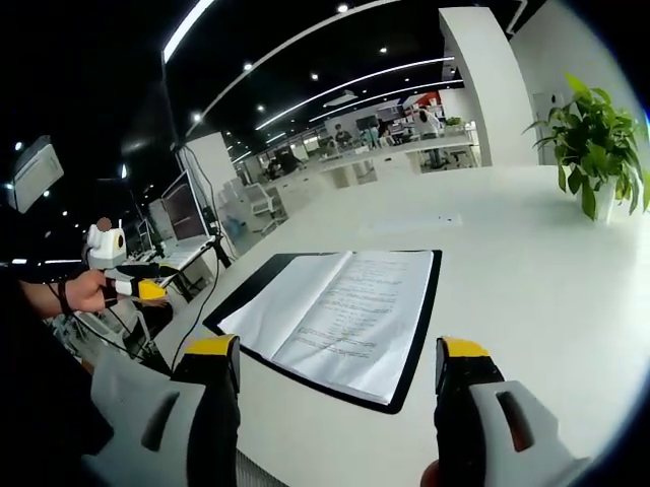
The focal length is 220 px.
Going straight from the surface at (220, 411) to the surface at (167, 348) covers twenty inches.
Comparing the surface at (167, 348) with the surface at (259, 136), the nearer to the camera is the surface at (167, 348).
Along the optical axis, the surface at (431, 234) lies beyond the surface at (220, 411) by fifteen inches.
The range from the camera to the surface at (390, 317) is eleven inches.
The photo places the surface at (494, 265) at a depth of twelve inches.
